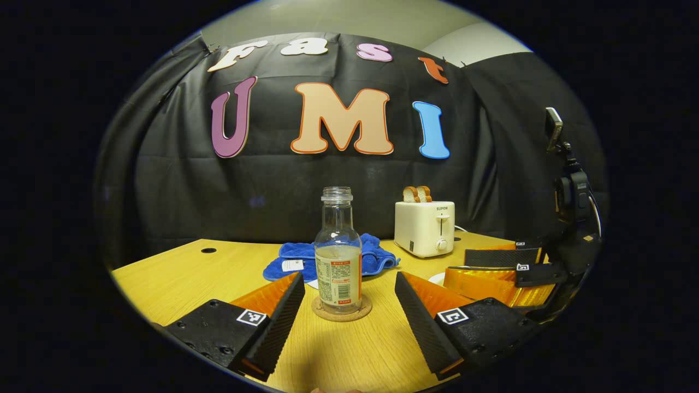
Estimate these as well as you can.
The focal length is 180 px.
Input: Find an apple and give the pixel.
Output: Not in the image.
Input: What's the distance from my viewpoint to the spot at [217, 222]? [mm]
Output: About 481 millimetres.
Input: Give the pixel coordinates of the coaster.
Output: [342, 316]
